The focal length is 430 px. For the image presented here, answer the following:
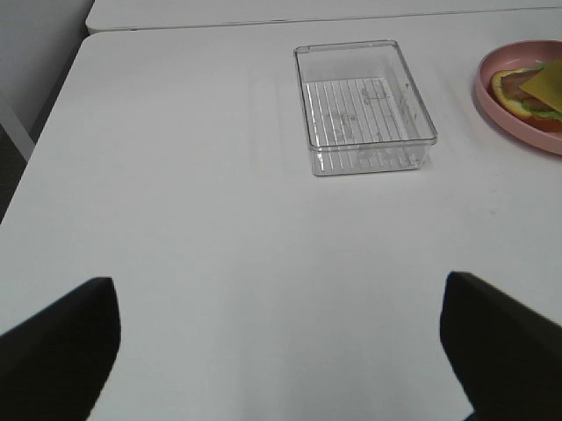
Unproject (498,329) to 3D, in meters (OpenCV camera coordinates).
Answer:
(0.047, 0.030, 0.094)

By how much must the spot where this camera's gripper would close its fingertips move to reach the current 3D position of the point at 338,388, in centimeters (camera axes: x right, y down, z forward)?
(4.5, 12.0, 21.3)

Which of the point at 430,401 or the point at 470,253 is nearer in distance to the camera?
the point at 430,401

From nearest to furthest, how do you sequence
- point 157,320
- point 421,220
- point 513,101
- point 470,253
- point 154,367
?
point 154,367 → point 157,320 → point 470,253 → point 421,220 → point 513,101

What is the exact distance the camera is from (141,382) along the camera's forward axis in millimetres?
343

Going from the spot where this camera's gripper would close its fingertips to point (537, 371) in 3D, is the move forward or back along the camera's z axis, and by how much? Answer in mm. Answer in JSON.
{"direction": "back", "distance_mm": 39}

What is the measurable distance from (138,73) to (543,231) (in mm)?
538

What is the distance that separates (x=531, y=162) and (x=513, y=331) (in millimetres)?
462

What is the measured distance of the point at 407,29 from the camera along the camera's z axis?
67.3cm

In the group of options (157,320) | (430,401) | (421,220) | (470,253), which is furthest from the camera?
(421,220)

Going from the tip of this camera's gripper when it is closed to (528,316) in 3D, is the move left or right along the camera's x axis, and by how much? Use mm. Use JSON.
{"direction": "right", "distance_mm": 53}

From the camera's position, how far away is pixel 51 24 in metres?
0.655

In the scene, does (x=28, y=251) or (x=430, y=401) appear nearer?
(x=430, y=401)

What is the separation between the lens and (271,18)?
0.706m

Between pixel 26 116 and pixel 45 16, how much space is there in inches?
6.30

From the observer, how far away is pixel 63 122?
554 mm

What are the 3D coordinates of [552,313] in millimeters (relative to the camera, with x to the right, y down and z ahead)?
(231, 104, 370)

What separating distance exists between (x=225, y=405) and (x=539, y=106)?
0.457 meters

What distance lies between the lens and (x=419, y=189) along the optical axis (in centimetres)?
46.5

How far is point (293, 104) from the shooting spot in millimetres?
564

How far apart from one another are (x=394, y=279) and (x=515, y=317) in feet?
1.024

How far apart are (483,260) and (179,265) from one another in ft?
0.932

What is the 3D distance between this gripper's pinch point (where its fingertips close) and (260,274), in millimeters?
285

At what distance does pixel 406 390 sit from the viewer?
1.089ft

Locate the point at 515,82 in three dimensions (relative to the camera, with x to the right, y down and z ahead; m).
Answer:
(0.285, -0.132, 0.529)

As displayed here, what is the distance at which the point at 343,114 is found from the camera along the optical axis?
0.548 metres

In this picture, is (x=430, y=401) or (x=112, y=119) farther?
(x=112, y=119)
